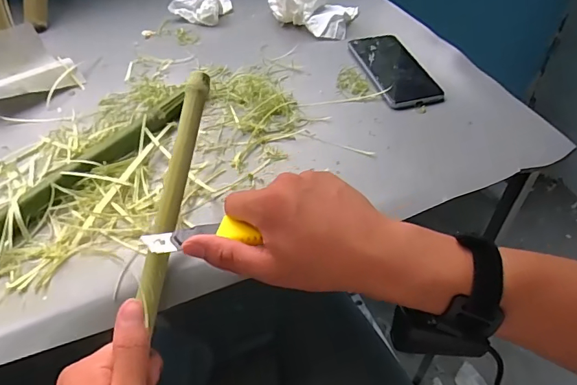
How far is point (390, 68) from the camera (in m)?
0.593
